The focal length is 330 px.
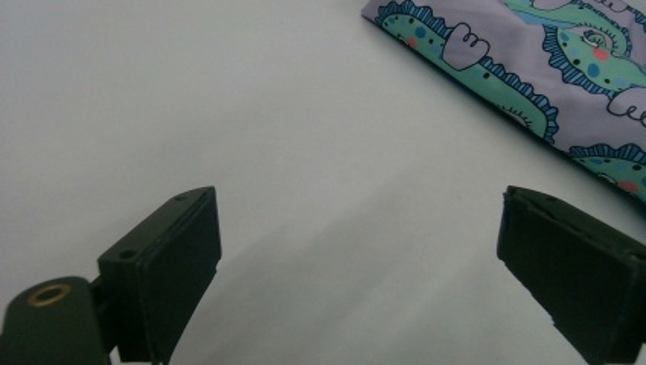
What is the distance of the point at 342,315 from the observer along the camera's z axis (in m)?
0.114

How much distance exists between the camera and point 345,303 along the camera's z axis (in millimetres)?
117

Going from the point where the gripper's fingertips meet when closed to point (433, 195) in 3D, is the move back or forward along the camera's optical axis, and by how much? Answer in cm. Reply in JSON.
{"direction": "forward", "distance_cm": 3.1}

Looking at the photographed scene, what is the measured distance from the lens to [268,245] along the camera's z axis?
0.407 ft

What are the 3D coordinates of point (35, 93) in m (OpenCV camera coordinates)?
(-0.128, -0.040, 0.146)

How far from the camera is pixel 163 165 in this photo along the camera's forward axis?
13.6cm

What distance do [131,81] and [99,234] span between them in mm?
79

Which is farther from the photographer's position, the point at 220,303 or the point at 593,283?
the point at 220,303

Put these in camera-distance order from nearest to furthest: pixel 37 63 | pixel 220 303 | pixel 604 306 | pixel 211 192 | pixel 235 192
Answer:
1. pixel 604 306
2. pixel 211 192
3. pixel 220 303
4. pixel 235 192
5. pixel 37 63

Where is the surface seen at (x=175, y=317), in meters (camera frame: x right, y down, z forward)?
(-0.032, 0.029, 0.070)

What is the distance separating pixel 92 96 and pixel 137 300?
0.425 ft

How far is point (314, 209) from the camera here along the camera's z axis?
0.135 meters

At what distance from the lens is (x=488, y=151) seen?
16.3cm

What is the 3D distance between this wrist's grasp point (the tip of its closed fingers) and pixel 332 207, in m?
0.023

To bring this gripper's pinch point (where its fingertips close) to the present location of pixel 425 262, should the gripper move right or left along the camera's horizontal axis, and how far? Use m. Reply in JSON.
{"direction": "right", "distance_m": 0.030}

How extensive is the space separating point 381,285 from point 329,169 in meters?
0.053

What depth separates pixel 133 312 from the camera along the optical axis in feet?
0.199

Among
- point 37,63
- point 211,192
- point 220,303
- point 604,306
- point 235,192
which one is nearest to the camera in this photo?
point 604,306

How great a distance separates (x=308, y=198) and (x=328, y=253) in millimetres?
24

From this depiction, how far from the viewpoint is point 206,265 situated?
8.6 centimetres

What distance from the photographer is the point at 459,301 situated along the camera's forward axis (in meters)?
0.122

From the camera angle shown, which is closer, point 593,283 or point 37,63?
point 593,283

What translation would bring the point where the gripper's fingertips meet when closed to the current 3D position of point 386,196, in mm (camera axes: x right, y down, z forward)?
(17, -1, 28)

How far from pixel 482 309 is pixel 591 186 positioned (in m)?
0.094

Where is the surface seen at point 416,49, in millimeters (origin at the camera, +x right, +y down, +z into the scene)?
(55, -79, 195)

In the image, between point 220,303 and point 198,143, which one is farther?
point 198,143

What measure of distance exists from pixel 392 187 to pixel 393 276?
3.9 cm
